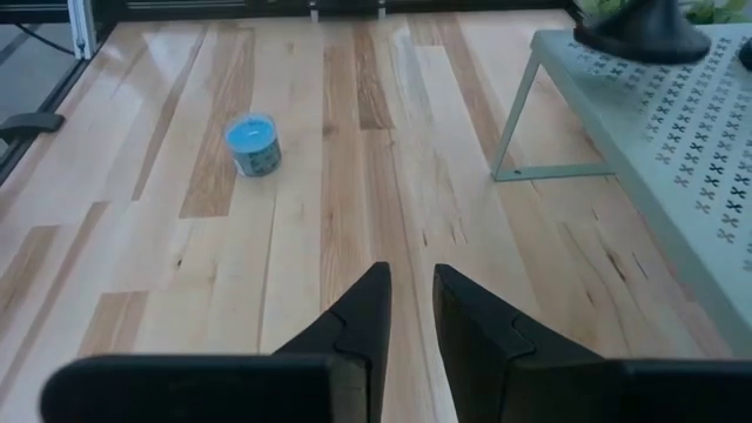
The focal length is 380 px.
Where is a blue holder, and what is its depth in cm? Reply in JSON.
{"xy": [252, 131], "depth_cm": 37.6}
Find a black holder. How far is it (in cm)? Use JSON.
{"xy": [646, 34], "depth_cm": 21.8}
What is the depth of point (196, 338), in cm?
28.4
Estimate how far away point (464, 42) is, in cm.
55.8
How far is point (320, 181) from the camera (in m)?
0.384
